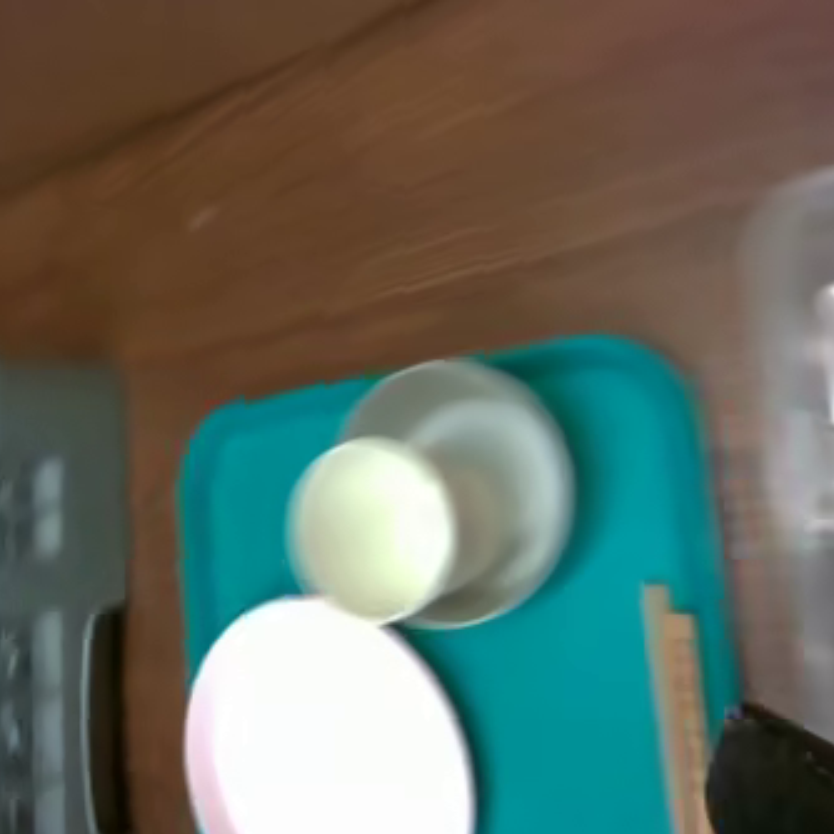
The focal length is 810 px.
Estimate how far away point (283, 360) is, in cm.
49.3
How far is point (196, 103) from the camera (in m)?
0.545
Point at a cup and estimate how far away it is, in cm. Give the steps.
Pixel: (393, 538)
Endpoints: (292, 496), (485, 570)
Size in pixels = √((485 - 292)² + (570 - 496)²) = 207 px
Actual size ≈ 9.2 cm
Depth = focal length · actual size / size in pixels = 810 · 9.2 / 207 = 36.0 cm
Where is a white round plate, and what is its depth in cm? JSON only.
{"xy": [328, 750], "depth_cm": 44.7}
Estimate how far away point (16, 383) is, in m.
0.509
